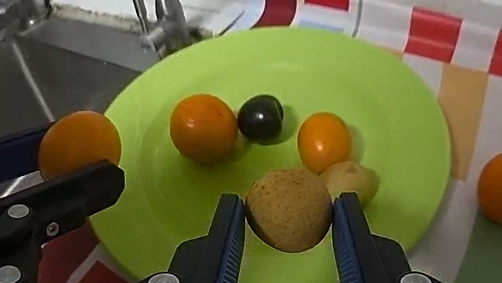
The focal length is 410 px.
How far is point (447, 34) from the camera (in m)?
0.31
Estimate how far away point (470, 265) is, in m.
0.18
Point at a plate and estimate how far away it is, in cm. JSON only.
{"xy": [313, 70], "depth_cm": 29.5}
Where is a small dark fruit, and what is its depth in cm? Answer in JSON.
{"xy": [261, 115], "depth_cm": 24.2}
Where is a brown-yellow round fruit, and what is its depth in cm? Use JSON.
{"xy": [287, 203], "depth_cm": 11.6}
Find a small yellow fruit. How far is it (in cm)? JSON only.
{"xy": [347, 176], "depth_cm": 20.1}
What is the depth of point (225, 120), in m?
0.23
